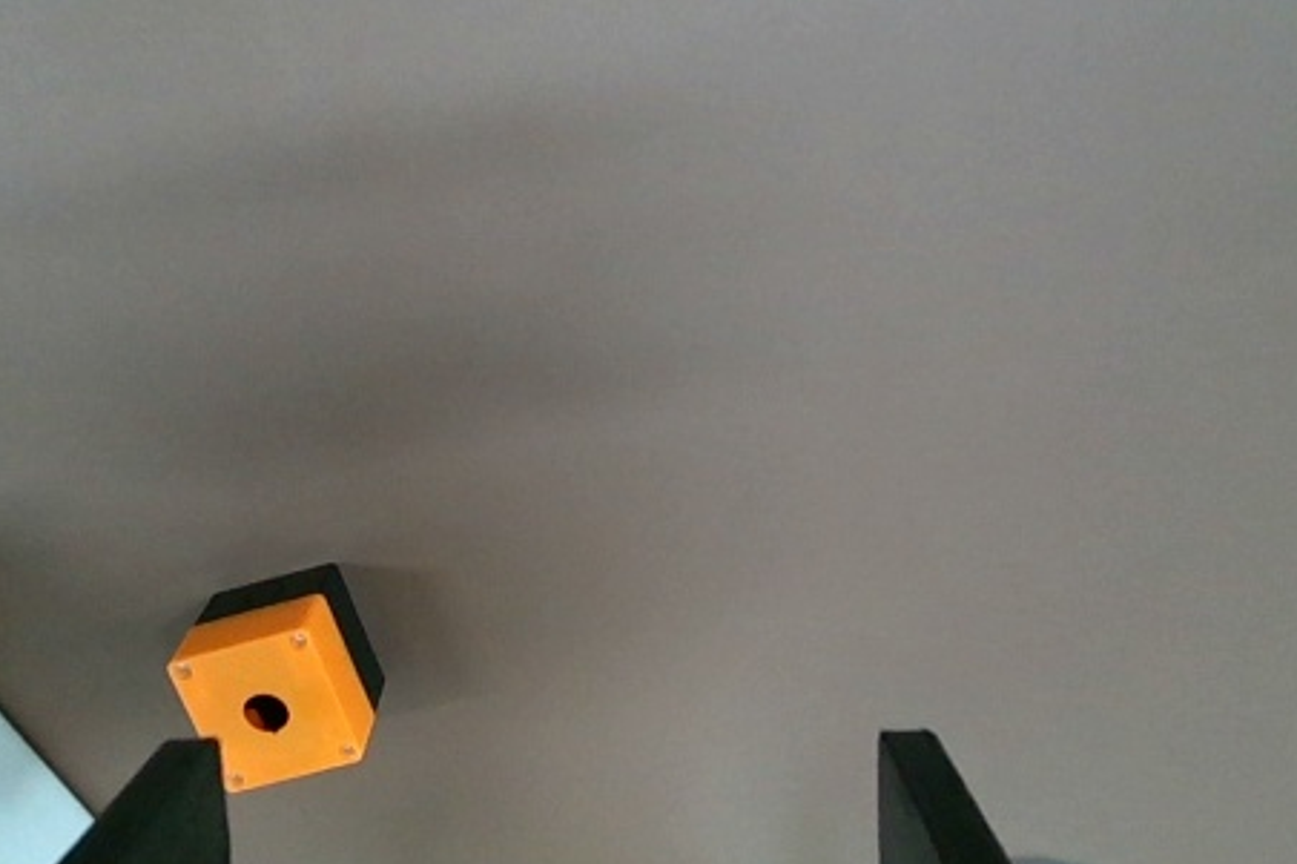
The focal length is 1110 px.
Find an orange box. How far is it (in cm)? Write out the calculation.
Pixel: (276, 684)
Edges: (183, 708), (374, 653)
Apparent span = sqrt((374 - 183)^2 + (708 - 653)^2) = 199 px
True span: about 9.4 cm
Depth = focal length * true span / apparent span = 1110 * 9.4 / 199 = 52.4 cm
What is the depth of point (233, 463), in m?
0.556
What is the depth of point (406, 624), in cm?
58.6
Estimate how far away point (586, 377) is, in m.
0.545
